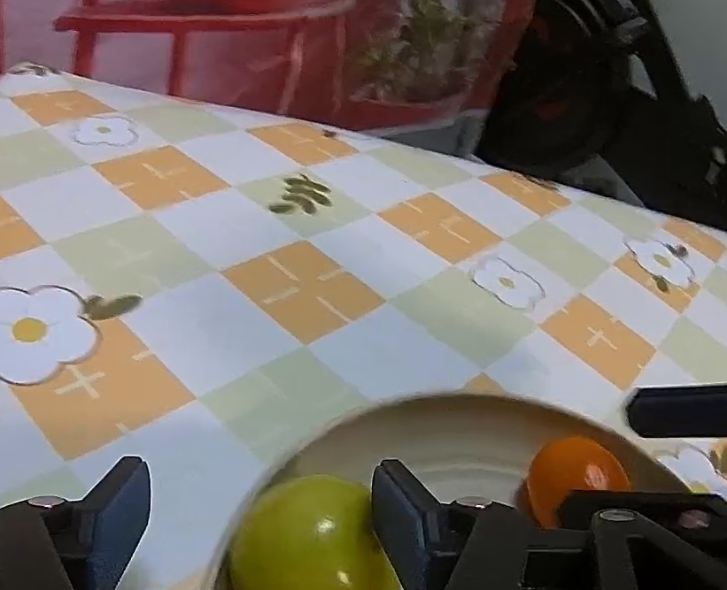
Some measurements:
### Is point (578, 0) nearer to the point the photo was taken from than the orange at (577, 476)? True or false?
False

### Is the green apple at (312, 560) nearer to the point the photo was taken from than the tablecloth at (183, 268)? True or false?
True

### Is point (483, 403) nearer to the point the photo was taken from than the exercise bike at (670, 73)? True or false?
True

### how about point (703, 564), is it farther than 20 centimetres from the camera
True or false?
False

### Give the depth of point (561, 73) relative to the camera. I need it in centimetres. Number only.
132.6

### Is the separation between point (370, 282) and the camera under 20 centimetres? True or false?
False

